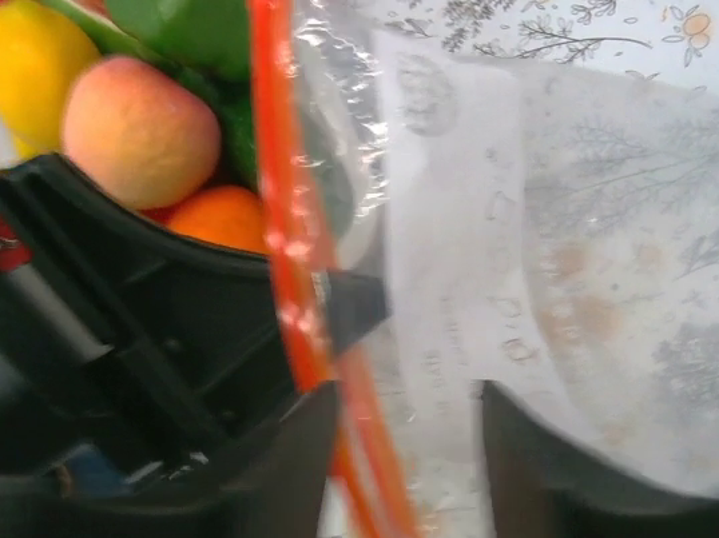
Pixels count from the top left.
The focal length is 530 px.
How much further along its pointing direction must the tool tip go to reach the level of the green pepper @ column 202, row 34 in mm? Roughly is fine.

roughly 182 millimeters

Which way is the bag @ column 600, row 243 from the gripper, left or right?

right

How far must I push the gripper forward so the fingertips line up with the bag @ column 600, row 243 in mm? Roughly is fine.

roughly 156 millimeters

